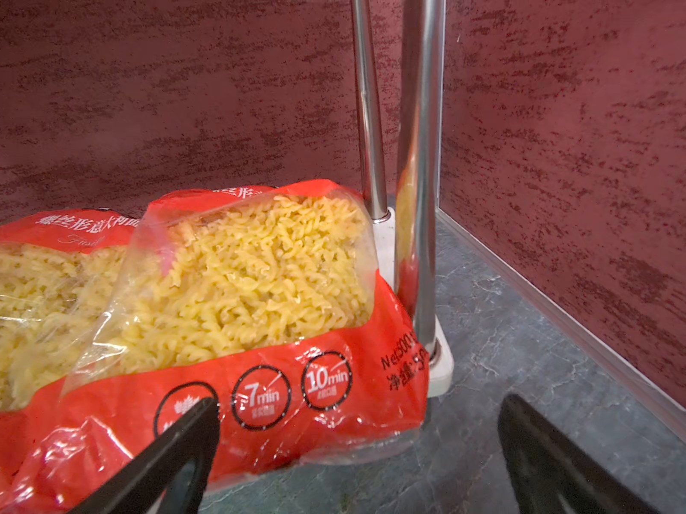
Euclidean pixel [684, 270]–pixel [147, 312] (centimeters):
35
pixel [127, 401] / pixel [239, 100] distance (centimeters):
39
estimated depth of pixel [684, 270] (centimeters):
20
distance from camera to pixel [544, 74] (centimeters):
27
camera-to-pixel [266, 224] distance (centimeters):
19
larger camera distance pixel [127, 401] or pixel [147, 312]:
pixel [147, 312]
